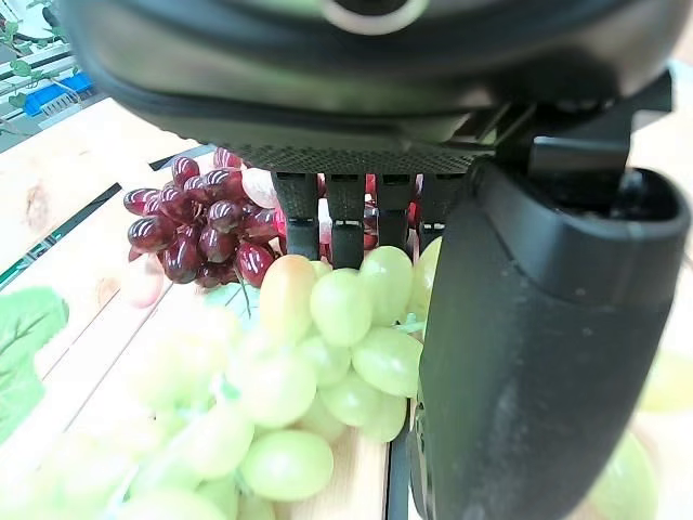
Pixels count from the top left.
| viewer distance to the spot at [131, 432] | 10 cm |
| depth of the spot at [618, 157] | 5 cm |
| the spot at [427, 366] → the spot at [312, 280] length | 5 cm |
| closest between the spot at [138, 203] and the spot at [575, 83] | the spot at [575, 83] |
